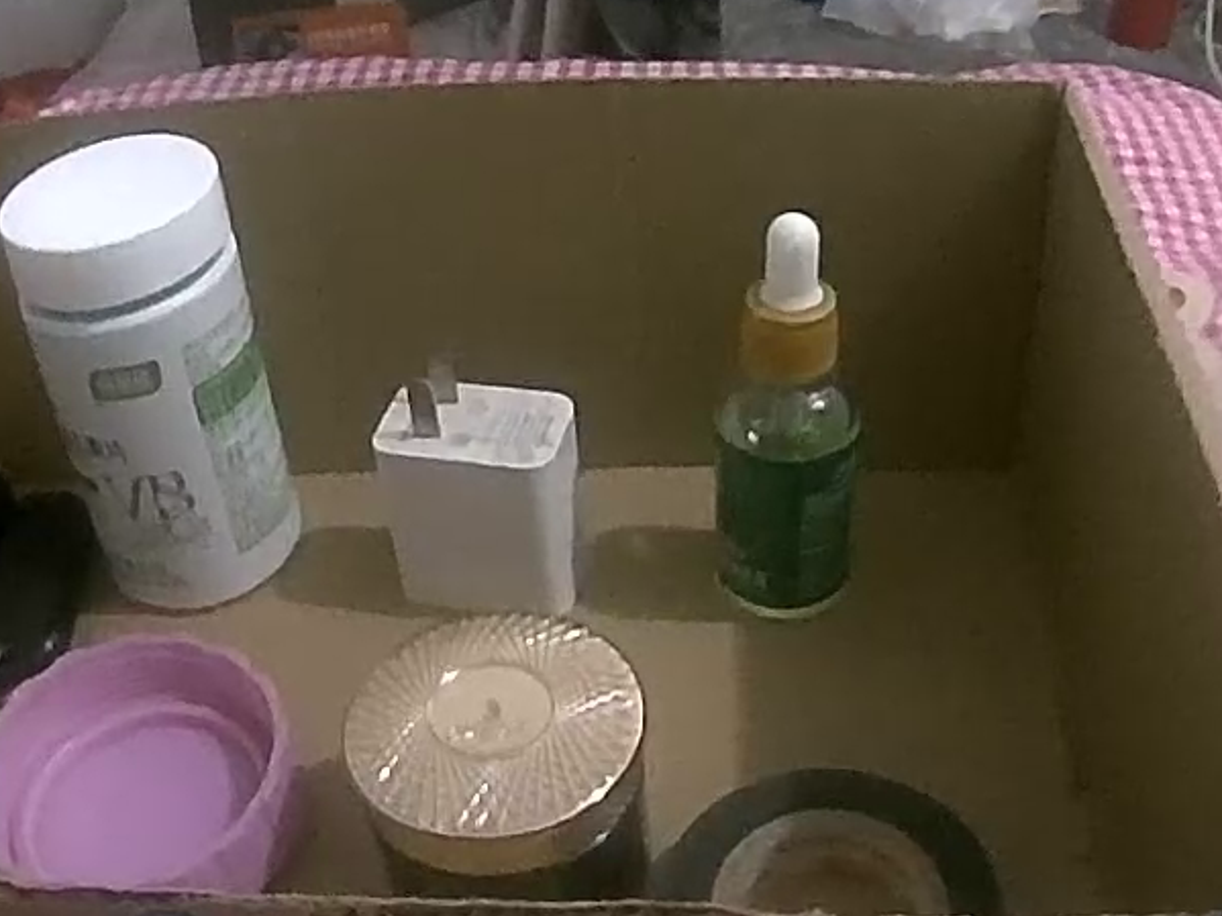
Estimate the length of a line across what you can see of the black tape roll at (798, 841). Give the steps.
Physical size: about 5.8 cm
Edge pixels: (676, 841), (982, 845)
Apparent size = sqrt((982 - 676)^2 + (845 - 841)^2) = 306 px
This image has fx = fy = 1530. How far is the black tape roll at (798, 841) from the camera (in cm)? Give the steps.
Depth = focal length * physical size / apparent size = 1530 * 5.8 / 306 = 29.0 cm
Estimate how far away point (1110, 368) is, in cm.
28.5
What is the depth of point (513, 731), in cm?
27.2
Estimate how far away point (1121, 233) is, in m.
0.27
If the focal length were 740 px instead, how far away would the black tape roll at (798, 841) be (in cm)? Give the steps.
Depth = focal length * physical size / apparent size = 740 * 5.8 / 306 = 14.0 cm
